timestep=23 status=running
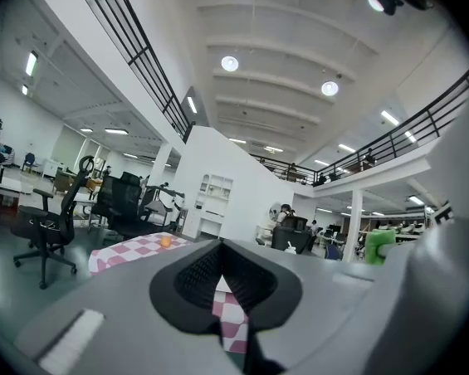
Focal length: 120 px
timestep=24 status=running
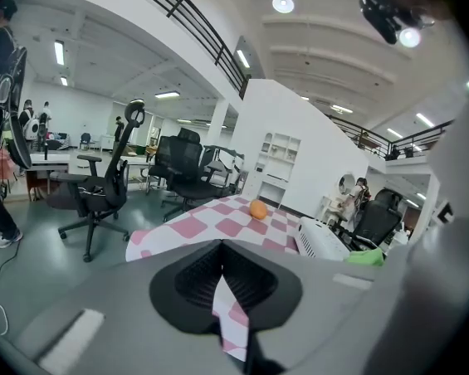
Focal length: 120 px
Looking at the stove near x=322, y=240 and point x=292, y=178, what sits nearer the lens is the stove near x=322, y=240.
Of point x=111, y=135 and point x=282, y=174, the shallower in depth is point x=282, y=174.
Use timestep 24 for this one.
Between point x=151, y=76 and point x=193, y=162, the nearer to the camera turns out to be point x=193, y=162.
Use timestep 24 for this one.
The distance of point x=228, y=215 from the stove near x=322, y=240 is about 0.28 metres.
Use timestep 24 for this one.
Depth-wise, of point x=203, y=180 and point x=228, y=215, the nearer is point x=228, y=215.
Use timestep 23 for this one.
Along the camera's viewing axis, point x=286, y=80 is 4.00 metres out.
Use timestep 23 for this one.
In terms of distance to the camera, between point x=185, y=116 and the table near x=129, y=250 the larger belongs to point x=185, y=116.
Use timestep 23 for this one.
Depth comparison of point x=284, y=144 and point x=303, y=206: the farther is point x=284, y=144.
